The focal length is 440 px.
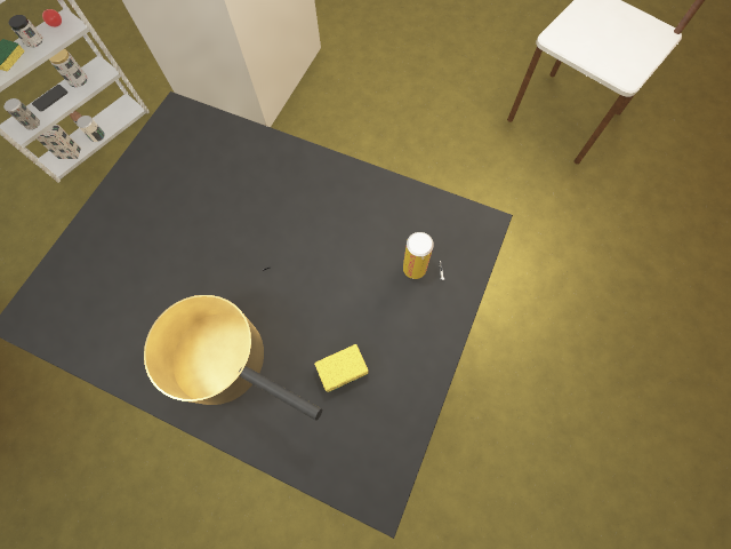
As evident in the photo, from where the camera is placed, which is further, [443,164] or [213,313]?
[443,164]

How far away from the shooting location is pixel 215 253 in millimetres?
1015

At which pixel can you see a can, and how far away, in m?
[417, 255], 0.860 m

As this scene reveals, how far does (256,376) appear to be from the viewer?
792 millimetres

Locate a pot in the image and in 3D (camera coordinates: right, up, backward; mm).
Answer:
(210, 355), at (-326, -170, -925)

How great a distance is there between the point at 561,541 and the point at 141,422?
5.234 feet

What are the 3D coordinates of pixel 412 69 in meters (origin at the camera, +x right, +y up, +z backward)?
(0.250, 1.079, -2.312)

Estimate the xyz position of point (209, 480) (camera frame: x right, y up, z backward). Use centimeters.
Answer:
(-57.4, -75.9, -161.6)

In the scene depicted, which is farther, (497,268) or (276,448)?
(497,268)

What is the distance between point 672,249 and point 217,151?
189.7 cm

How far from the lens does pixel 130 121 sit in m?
2.205

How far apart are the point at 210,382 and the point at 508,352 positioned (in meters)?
1.243

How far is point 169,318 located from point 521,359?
1365 mm

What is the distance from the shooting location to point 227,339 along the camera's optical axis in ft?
3.074

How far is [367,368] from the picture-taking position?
0.875 metres

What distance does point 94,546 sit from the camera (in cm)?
154.7

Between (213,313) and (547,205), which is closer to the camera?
(213,313)

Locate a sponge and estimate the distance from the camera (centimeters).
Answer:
(342, 368), 87.4 centimeters

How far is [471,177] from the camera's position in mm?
2063

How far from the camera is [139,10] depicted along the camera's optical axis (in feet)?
5.866
